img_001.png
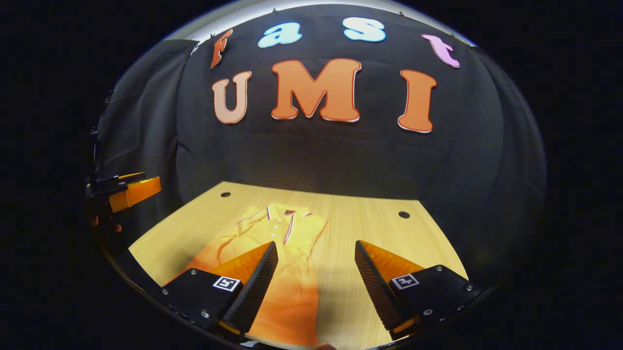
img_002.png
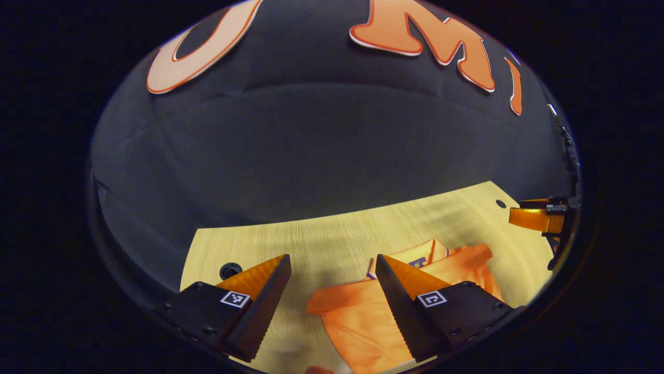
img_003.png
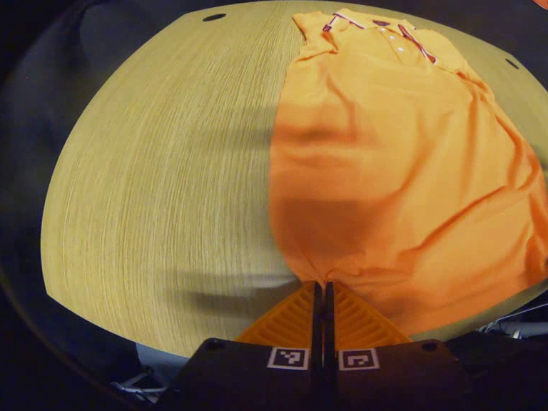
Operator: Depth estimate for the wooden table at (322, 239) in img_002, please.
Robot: 355 millimetres from the camera.
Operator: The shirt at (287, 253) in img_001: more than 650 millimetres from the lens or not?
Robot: No
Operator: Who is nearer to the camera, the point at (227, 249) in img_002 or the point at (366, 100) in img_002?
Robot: The point at (366, 100) in img_002.
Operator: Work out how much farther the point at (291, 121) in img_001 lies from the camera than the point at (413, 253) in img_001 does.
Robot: The gap is 270 millimetres.
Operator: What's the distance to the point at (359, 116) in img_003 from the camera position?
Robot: Roughly 196 millimetres.
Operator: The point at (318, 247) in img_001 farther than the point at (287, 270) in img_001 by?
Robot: My estimate is 89 millimetres.
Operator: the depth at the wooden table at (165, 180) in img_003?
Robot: Roughly 198 millimetres from the viewpoint.
